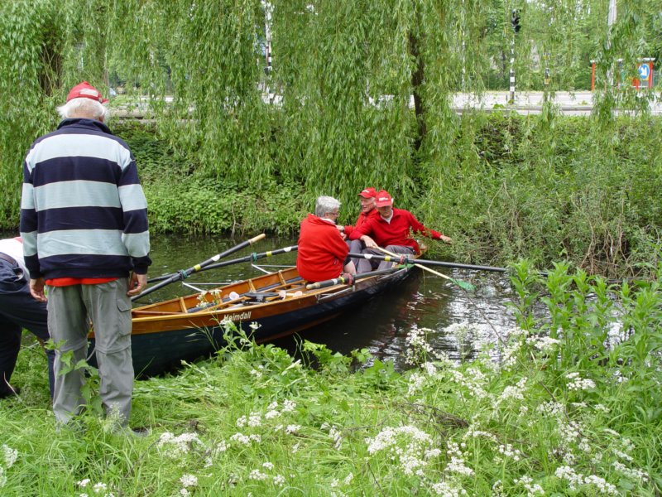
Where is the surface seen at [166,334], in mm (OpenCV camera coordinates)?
(-1275, 665, 5207)

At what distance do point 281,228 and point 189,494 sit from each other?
9916 mm

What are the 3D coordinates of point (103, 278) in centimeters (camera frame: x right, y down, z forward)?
(-112, 15, 329)

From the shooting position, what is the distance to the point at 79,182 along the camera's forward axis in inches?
127

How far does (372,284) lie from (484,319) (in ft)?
4.29

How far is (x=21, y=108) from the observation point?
11680 millimetres

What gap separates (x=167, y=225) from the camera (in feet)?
41.6

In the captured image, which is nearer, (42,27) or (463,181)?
(463,181)

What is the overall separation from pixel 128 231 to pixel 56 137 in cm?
56

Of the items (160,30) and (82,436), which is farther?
(160,30)

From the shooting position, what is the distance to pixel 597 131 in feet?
25.5

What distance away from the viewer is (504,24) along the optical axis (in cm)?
782

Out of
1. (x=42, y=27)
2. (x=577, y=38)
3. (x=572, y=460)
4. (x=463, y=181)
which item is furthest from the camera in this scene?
(x=42, y=27)

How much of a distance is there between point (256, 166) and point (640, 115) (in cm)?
618

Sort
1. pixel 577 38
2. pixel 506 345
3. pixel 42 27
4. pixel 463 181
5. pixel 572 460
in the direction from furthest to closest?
pixel 42 27
pixel 463 181
pixel 577 38
pixel 506 345
pixel 572 460

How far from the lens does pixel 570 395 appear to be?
364 cm

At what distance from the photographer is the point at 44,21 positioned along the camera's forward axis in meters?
11.5

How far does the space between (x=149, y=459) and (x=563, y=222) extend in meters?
6.90

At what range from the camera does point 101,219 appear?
327 centimetres

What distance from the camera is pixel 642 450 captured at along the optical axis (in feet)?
10.8

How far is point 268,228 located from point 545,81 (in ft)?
20.4

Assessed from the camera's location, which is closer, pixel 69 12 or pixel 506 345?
pixel 506 345

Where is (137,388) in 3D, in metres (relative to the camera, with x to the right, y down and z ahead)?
(-1.29, 0.93, 4.48)
